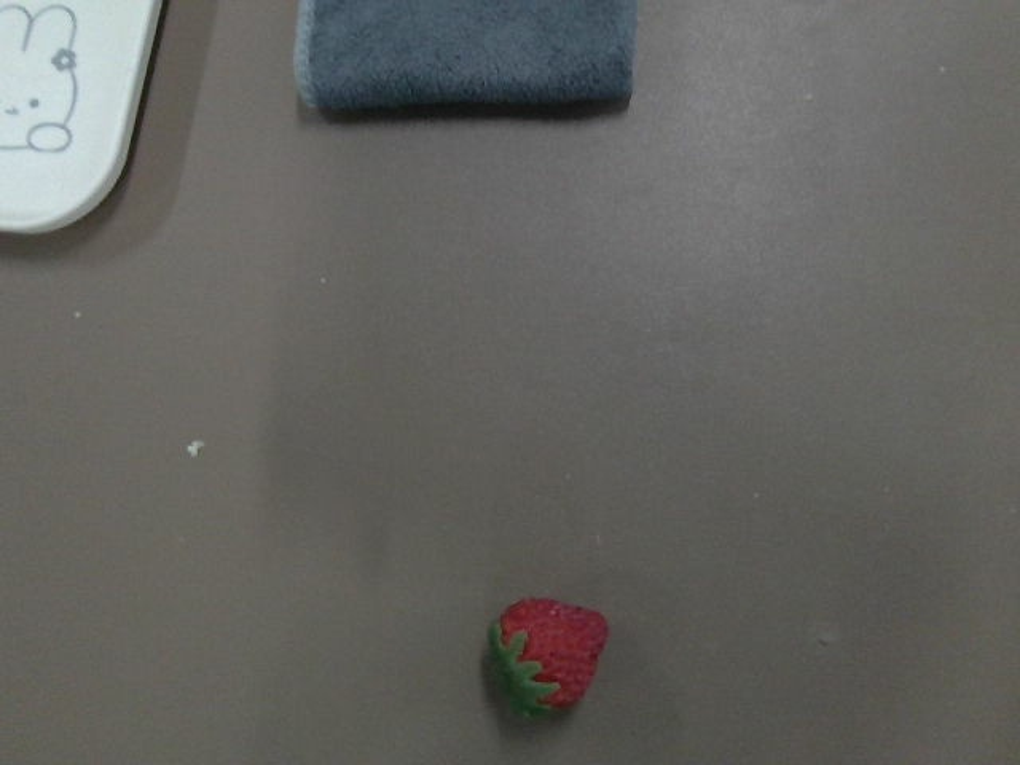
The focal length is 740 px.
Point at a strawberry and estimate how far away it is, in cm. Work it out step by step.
Pixel: (547, 641)
Edges: (526, 714), (557, 602)
Apparent size = √((557 − 526)² + (714 − 602)²) = 116 px
Real size ≈ 3.2 cm
Depth = focal length × real size ÷ apparent size = 740 × 3.2 ÷ 116 = 20.4 cm
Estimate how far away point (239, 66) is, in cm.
28.3
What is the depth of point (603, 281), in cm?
25.3
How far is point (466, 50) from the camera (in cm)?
26.1
